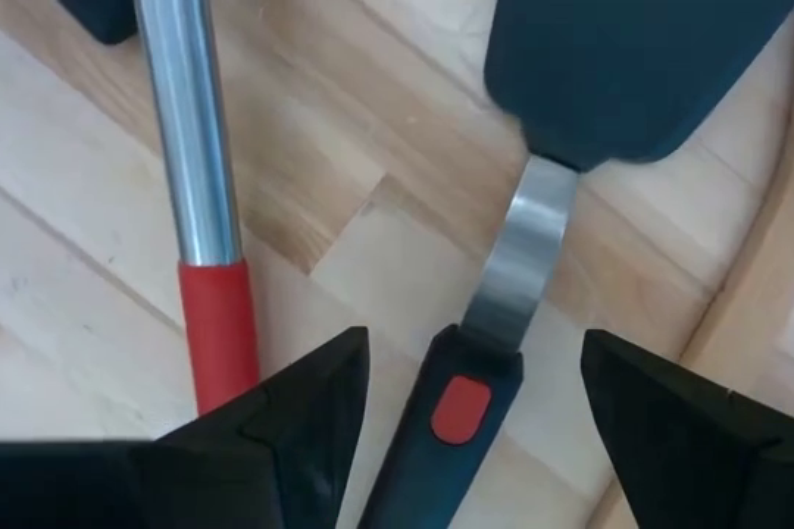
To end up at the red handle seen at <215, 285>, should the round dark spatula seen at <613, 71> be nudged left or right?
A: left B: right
A

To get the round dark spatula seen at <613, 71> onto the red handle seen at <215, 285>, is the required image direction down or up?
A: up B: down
B

